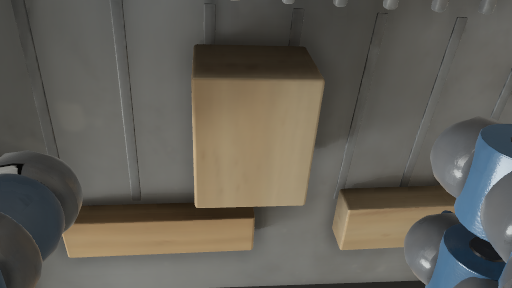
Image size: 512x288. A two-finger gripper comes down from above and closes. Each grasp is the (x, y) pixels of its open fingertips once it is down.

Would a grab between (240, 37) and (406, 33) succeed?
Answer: No

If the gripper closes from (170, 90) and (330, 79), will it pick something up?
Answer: Yes

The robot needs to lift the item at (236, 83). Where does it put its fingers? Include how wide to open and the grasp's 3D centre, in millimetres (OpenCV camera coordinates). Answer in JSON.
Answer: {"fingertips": [[161, 116], [331, 115]], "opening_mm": 63, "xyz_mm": [-3, -10, 152]}

